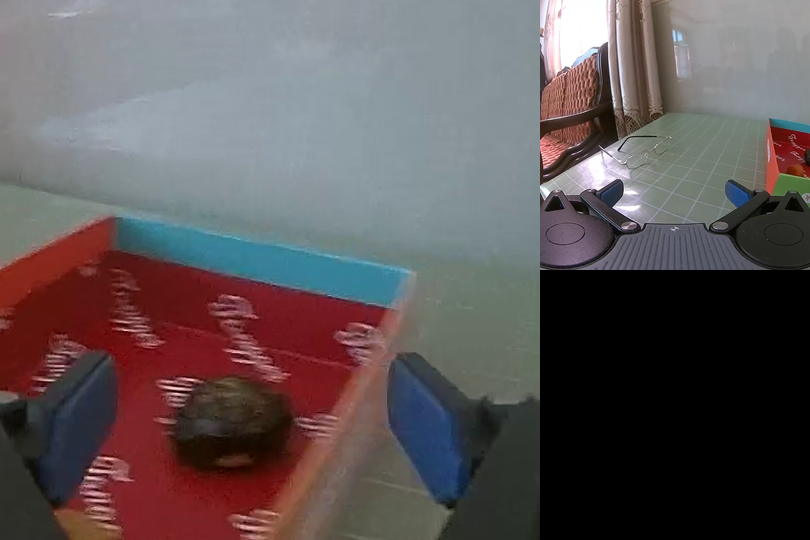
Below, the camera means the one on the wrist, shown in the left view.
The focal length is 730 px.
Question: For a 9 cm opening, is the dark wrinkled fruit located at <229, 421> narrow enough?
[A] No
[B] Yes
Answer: [B] Yes

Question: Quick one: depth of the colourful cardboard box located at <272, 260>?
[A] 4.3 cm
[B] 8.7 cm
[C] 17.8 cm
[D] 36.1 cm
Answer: [D] 36.1 cm

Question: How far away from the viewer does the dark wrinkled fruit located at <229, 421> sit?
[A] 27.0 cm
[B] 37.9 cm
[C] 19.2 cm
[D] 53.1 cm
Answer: [A] 27.0 cm

